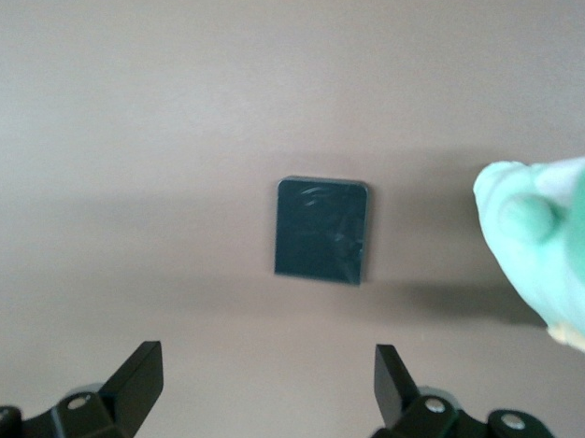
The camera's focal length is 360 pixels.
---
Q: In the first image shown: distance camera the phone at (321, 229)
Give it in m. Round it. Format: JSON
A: {"value_m": 0.29}
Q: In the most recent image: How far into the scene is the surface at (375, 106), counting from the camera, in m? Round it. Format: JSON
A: {"value_m": 0.27}
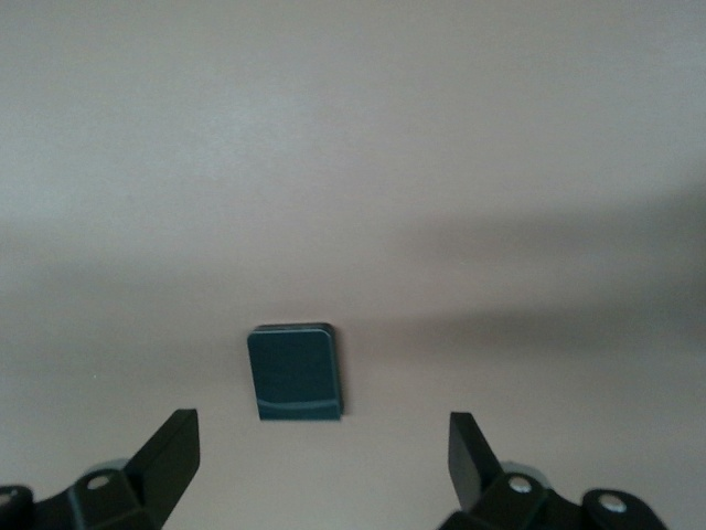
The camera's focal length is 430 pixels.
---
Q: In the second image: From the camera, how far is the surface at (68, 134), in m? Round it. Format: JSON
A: {"value_m": 0.35}
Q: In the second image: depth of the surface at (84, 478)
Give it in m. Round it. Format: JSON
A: {"value_m": 0.10}
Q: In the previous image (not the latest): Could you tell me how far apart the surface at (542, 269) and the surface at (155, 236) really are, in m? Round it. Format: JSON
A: {"value_m": 0.30}
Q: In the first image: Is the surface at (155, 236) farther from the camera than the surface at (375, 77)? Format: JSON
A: {"value": true}
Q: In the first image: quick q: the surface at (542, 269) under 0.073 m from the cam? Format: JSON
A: {"value": false}
